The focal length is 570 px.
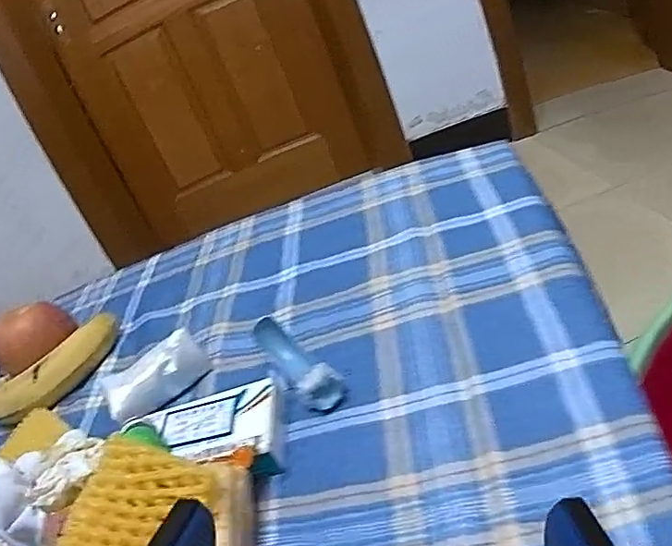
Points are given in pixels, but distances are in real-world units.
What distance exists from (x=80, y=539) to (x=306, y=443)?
0.122m

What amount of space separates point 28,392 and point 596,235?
1227 mm

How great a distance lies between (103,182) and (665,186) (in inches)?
63.85

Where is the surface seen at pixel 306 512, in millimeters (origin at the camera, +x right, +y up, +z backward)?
(-14, -106, -238)

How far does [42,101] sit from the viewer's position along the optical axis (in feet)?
4.638

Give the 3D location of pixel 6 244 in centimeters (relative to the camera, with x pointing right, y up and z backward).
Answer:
(-103.5, 12.5, -157.3)

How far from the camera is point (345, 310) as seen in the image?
13.76 inches

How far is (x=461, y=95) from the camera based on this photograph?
1689 millimetres

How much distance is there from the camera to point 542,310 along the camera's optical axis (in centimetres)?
28.4

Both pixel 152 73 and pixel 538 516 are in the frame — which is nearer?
pixel 538 516

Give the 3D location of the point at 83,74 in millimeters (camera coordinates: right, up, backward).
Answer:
(-812, 664, -1633)

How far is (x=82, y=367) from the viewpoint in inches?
15.62

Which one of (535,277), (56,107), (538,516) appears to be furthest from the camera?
(56,107)

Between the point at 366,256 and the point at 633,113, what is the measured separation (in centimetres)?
175.2

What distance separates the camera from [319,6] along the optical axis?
1558 mm

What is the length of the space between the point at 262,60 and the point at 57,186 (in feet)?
2.415

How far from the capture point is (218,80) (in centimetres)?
173.8

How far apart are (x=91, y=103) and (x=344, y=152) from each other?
86.9 centimetres

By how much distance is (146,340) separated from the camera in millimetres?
413

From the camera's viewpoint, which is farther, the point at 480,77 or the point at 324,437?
the point at 480,77

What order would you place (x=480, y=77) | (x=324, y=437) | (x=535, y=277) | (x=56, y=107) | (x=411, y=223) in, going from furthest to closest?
1. (x=480, y=77)
2. (x=56, y=107)
3. (x=411, y=223)
4. (x=535, y=277)
5. (x=324, y=437)

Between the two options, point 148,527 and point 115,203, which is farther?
point 115,203

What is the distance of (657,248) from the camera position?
1.133 metres
